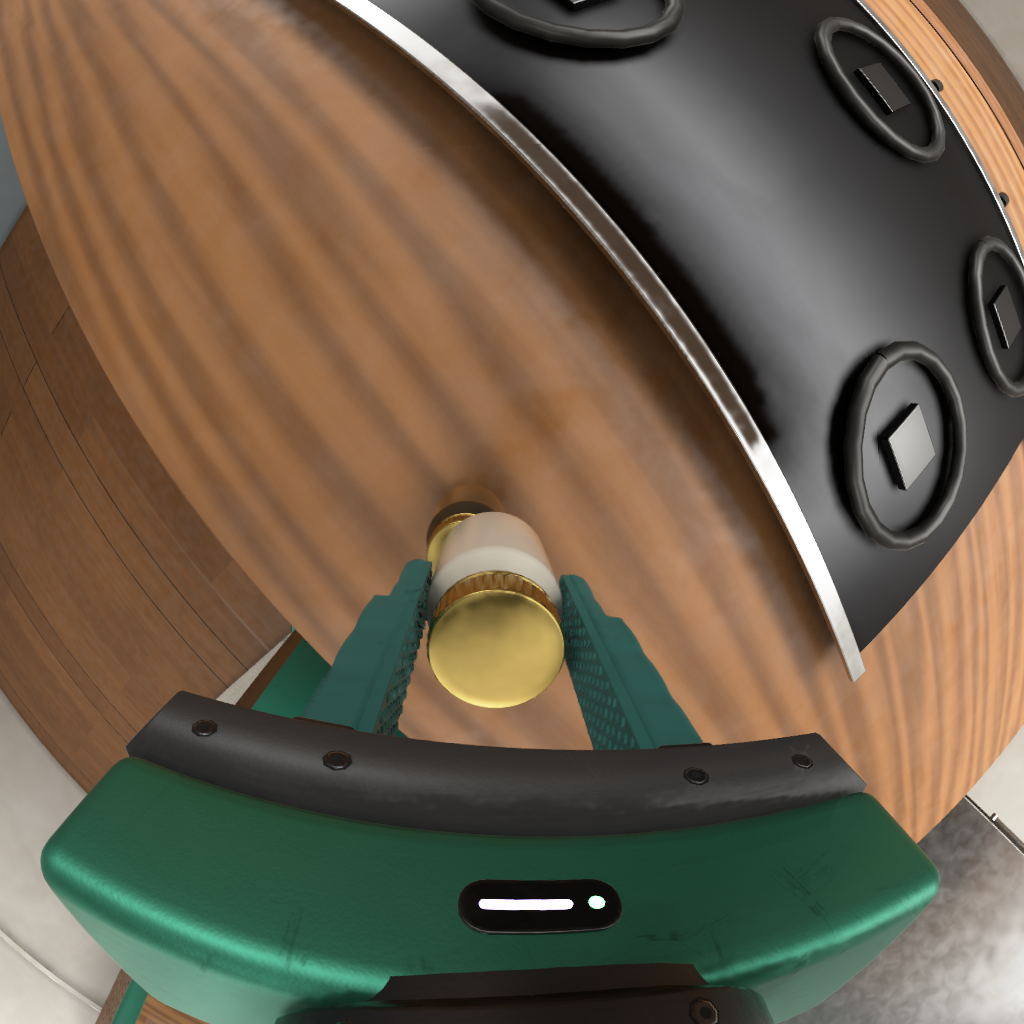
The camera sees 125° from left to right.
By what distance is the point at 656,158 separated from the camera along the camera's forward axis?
0.27 metres

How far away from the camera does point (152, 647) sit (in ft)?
4.43

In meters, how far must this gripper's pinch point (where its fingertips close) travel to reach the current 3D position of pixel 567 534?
0.17

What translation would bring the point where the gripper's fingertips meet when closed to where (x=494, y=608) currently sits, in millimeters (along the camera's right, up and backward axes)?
(2, 5, 56)

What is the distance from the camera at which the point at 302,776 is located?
0.06 m

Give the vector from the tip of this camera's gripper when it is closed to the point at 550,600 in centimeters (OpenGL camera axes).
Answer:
(2.2, 0.4, 3.7)

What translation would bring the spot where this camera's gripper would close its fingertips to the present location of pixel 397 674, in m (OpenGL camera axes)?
(-0.022, -0.007, 0.090)

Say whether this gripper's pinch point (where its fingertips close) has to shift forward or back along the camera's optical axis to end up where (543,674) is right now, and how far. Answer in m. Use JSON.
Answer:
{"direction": "back", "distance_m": 0.049}

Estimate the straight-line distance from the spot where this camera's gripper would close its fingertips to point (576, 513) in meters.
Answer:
0.17

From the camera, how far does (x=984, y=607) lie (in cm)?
42.8

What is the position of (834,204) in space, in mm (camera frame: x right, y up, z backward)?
(282, 268, -278)

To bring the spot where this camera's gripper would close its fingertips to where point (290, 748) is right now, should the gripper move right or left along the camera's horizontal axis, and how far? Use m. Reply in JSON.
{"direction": "left", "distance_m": 0.027}

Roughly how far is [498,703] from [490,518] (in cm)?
9.4

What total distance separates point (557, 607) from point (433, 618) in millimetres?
51

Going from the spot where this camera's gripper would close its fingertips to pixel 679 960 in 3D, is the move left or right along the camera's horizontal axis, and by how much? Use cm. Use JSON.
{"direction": "right", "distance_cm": 2.6}

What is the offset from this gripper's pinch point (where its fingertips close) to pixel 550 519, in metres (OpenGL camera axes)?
(0.037, 0.030, -0.153)

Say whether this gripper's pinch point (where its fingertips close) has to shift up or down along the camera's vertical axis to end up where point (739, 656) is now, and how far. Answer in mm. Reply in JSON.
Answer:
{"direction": "down", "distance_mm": 103}

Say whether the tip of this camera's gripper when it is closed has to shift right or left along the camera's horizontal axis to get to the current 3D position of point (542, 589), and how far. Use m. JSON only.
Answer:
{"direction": "right", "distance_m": 0.019}

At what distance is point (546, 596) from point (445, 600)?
0.115 feet

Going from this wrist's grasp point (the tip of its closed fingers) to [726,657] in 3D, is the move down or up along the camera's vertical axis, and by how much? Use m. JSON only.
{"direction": "down", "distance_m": 0.102}
